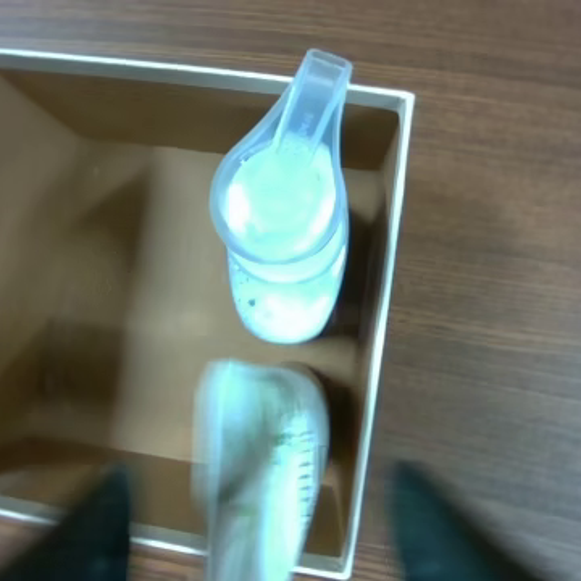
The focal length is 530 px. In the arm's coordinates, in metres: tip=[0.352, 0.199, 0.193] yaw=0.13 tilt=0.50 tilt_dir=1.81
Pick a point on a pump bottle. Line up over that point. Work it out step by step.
Pump bottle: pixel (281, 242)
Spot straight below the gripper: (299, 376)
Error right in the image ≈ -0.002 m
Error up in the image ≈ 0.051 m
Image right, in the arm's axes = (cos(yaw), sin(yaw)) = (cos(0.13), sin(0.13)) = (0.992, 0.130)
Image up, in the arm's axes = (-sin(yaw), cos(yaw)) = (-0.130, 0.992)
Move = error right × image right + error up × image up = -0.002 × (0.992, 0.130) + 0.051 × (-0.130, 0.992) = (-0.009, 0.050) m
Target = tip + move = (0.352, 0.199) + (-0.009, 0.050) = (0.343, 0.249) m
Length of the move = √((-0.009)² + 0.050²) = 0.051 m
Lined up before the move (within 0.02 m)? 0.051 ≥ 0.02, so no
